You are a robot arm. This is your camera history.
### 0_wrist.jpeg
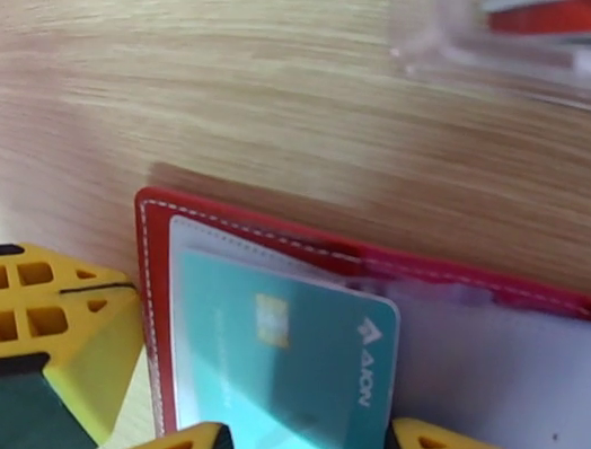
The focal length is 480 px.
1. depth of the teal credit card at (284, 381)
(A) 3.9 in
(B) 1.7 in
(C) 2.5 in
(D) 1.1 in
(A)
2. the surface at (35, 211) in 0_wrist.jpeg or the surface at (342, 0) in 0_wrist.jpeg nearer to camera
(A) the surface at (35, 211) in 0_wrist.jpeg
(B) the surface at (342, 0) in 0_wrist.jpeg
(B)
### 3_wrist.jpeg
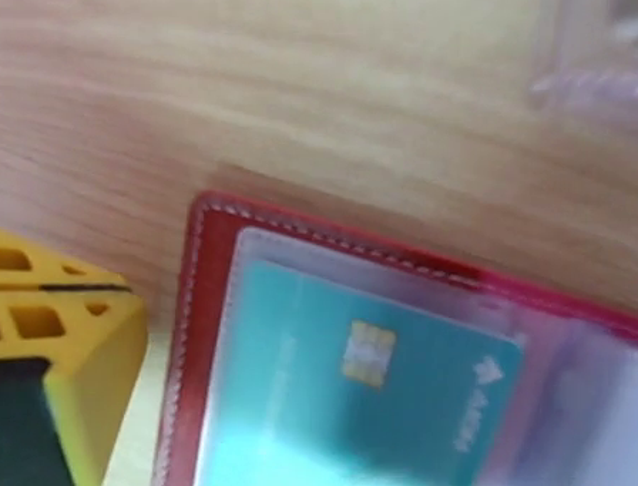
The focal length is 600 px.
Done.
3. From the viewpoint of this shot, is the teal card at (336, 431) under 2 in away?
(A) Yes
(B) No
(B)
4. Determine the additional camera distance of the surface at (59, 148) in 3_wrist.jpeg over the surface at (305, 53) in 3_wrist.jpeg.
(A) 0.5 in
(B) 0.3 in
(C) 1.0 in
(C)
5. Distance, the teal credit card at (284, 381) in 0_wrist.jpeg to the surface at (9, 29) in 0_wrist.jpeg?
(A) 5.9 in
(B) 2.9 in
(A)
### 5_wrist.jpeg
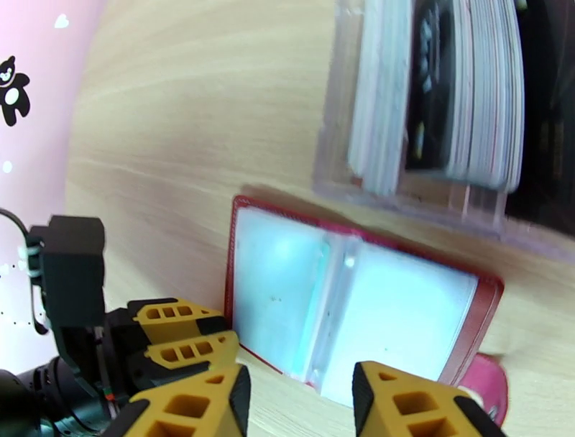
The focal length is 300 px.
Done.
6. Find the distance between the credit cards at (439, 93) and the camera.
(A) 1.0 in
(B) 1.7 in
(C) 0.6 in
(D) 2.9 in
(D)
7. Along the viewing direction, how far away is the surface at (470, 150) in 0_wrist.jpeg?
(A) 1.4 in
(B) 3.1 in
(B)
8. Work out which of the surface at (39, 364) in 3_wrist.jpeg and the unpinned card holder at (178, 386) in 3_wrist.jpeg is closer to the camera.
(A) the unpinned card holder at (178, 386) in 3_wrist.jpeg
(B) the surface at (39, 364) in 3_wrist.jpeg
(B)
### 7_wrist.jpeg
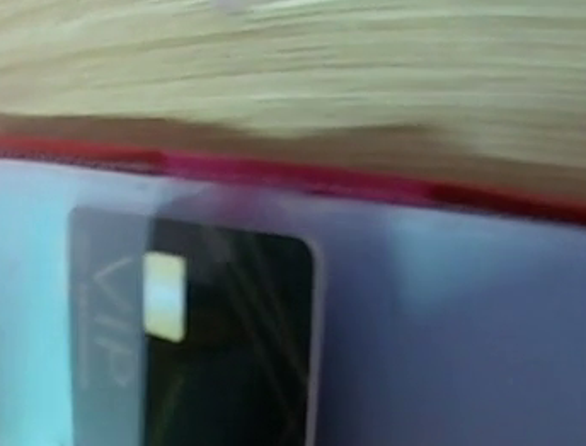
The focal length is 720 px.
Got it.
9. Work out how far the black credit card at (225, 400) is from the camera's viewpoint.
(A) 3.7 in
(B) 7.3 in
(A)
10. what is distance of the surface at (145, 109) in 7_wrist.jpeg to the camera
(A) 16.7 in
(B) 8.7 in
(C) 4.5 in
(C)
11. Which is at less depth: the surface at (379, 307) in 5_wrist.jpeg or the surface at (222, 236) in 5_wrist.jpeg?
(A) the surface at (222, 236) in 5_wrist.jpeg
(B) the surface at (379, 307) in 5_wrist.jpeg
(B)
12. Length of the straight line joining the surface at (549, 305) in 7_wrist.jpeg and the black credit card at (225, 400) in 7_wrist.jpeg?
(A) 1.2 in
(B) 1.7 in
(B)
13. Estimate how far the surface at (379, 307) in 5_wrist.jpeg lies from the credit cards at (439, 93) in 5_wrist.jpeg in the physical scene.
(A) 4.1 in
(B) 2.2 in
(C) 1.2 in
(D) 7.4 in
(A)
